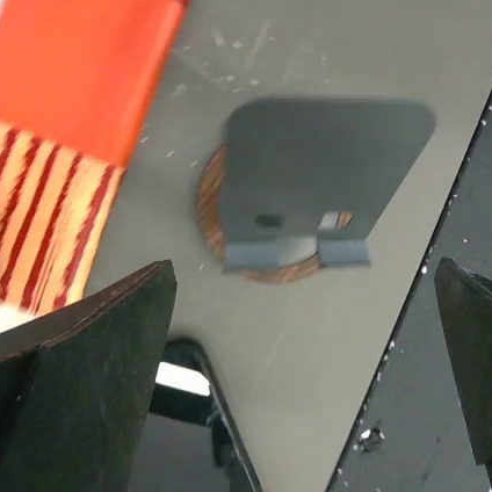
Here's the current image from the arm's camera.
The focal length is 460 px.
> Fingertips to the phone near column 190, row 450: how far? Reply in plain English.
The phone near column 190, row 450 sits 19.3 cm from the gripper's fingertips.
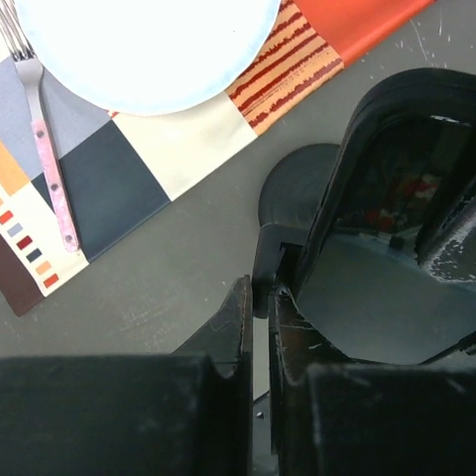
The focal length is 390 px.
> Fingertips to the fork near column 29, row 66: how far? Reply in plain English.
The fork near column 29, row 66 sits 31.9 cm from the gripper's fingertips.
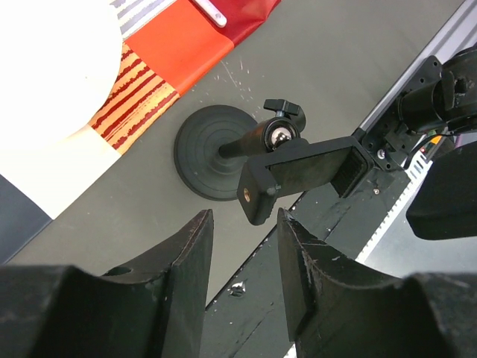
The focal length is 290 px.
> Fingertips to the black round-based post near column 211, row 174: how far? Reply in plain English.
The black round-based post near column 211, row 174 sits 18.9 cm from the gripper's fingertips.
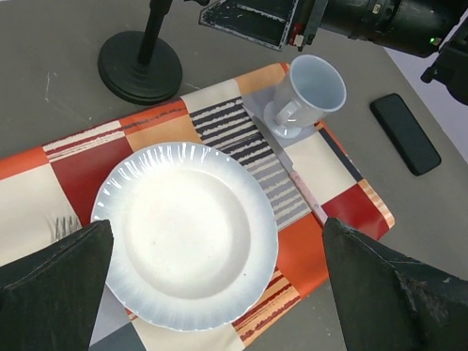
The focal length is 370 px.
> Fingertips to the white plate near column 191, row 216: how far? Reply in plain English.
The white plate near column 191, row 216 sits 28.1 cm from the gripper's fingertips.
